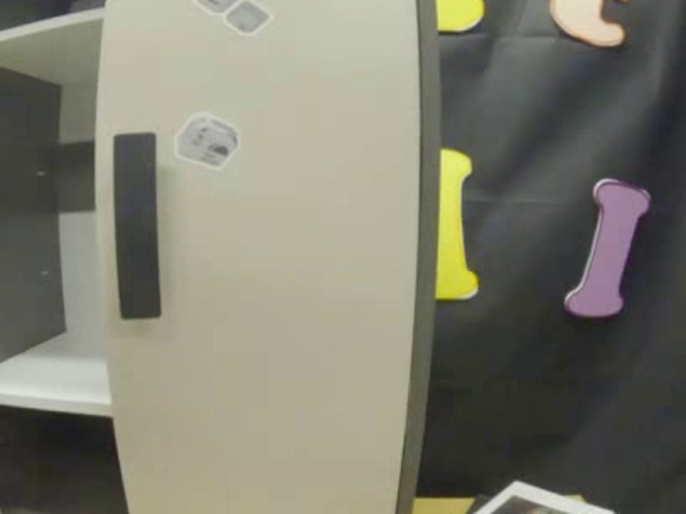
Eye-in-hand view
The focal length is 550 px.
farther object (the spot at pixel column 115, row 108 | the spot at pixel column 66, row 12)	spot at pixel column 66, row 12
nearer item, the spot at pixel column 634, row 17 vs the spot at pixel column 299, row 177	spot at pixel column 299, row 177
depth reading for the spot at pixel column 565, row 53 (cm)	95
